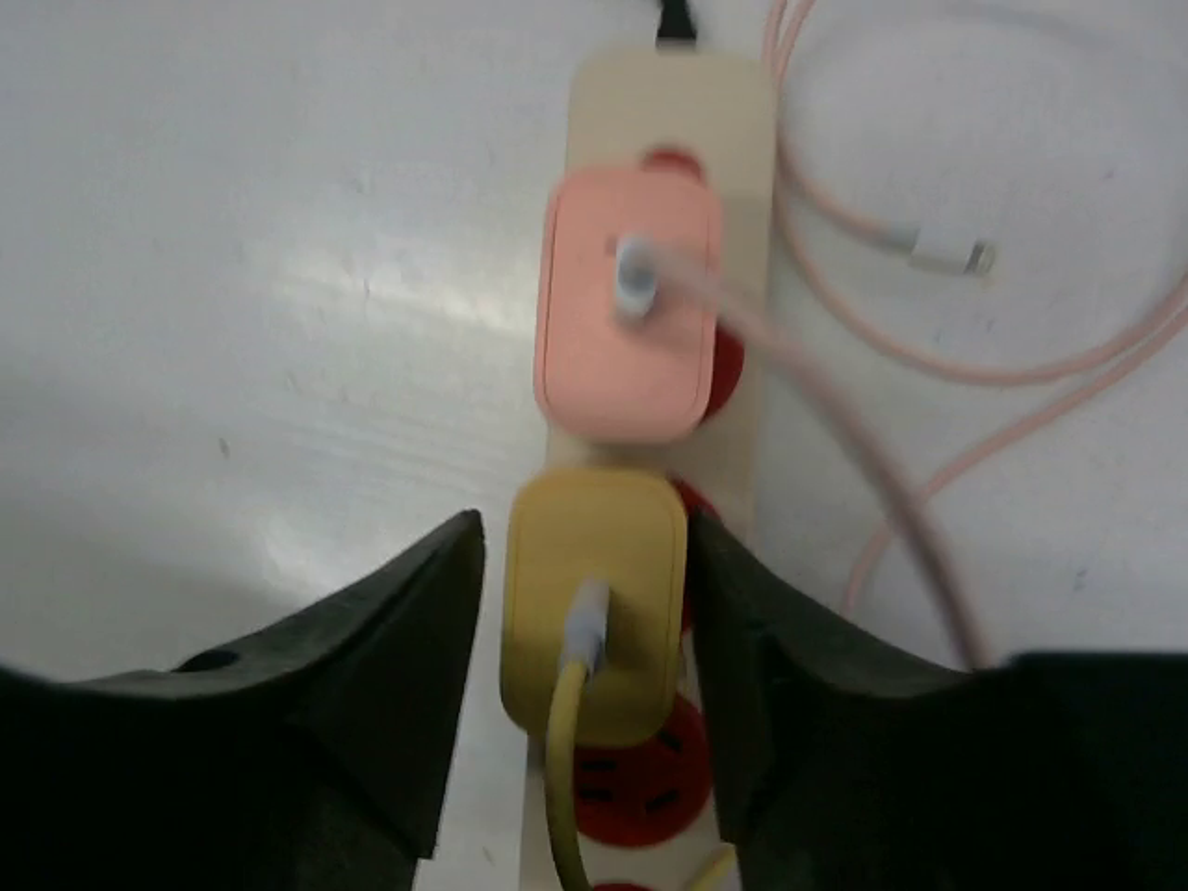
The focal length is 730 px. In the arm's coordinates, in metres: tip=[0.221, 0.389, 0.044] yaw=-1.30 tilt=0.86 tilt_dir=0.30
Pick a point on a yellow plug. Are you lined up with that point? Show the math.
Yellow plug: at (604, 524)
Going straight down, the gripper lands at: (582, 532)
Offset right in the image ≈ 0.006 m
Offset up in the image ≈ 0.006 m
Image right, in the arm's axes = (cos(yaw), sin(yaw)) = (cos(-1.30), sin(-1.30)) = (0.267, -0.964)
Image up, in the arm's axes = (-sin(yaw), cos(yaw)) = (0.964, 0.267)
Move = offset right * image right + offset up * image up = 0.006 * (0.267, -0.964) + 0.006 * (0.964, 0.267) = (0.007, -0.004) m
Target = tip + move = (0.221, 0.389) + (0.007, -0.004) = (0.228, 0.385) m
Distance to move = sqrt(0.007^2 + (-0.004)^2) = 0.008 m
Lined up (within 0.02 m)? 0.008 < 0.02, so yes
